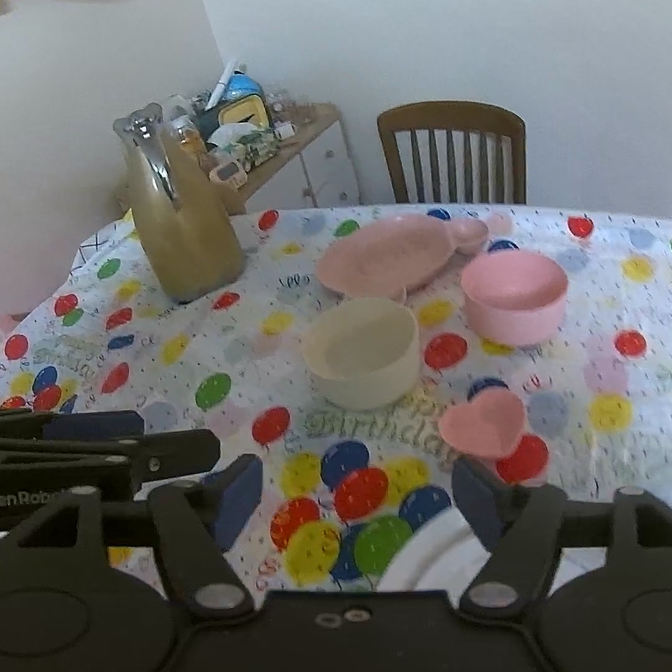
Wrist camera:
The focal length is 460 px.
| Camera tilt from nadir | 50° |
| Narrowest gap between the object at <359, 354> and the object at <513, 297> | 5.5 cm |
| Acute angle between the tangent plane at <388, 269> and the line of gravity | 88° |
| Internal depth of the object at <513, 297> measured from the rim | 4.3 cm |
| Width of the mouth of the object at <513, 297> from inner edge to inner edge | 10.5 cm |
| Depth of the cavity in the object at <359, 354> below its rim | 4.0 cm |
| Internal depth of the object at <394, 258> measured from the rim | 2.2 cm |
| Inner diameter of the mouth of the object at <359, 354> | 10.4 cm |
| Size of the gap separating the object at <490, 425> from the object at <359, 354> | 4.4 cm |
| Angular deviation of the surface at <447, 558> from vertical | 62° |
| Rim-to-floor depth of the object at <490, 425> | 1.7 cm |
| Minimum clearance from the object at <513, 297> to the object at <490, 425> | 6.4 cm |
